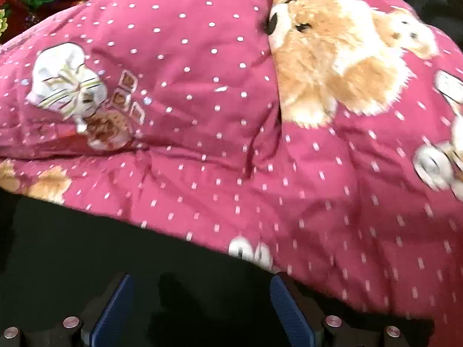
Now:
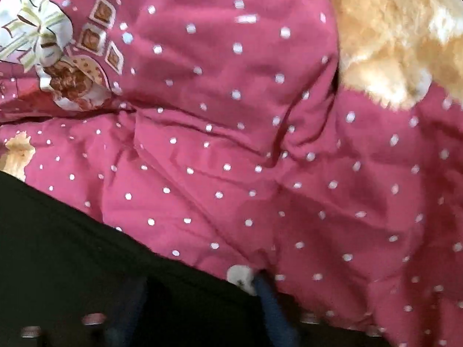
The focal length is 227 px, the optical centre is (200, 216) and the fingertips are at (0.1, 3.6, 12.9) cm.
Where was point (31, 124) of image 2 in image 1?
[63, 161]
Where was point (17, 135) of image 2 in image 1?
[51, 168]
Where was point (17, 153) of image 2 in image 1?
[51, 183]
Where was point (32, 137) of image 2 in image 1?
[68, 170]
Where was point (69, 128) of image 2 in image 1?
[98, 163]
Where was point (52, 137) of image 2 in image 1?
[87, 170]
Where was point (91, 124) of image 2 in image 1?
[117, 159]
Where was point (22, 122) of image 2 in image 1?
[53, 158]
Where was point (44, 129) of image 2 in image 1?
[78, 164]
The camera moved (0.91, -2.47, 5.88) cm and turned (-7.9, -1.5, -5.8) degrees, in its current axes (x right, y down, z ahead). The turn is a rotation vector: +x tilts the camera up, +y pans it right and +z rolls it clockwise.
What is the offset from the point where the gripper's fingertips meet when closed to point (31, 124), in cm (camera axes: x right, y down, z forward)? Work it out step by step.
Match in image 1: (63, 161)
Lens distortion: too large to triangulate
Estimated depth ≈ 13.9 cm
Right of the camera ≈ -14.1 cm
Down from the camera ≈ -7.7 cm
Offset = (right, down, depth) - fingertips = (-14.1, -7.7, 13.9) - (0.1, 3.6, 12.9) = (-14.2, -11.3, 1.0) cm
Between the fingers? no
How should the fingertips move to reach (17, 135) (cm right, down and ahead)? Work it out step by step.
Match in image 1: (51, 168)
Lens distortion: too large to triangulate
Estimated depth ≈ 14.0 cm
Right of the camera ≈ -16.0 cm
Down from the camera ≈ -7.1 cm
Offset = (right, down, depth) - fingertips = (-16.0, -7.1, 14.0) - (0.1, 3.6, 12.9) = (-16.1, -10.7, 1.1) cm
Between the fingers? no
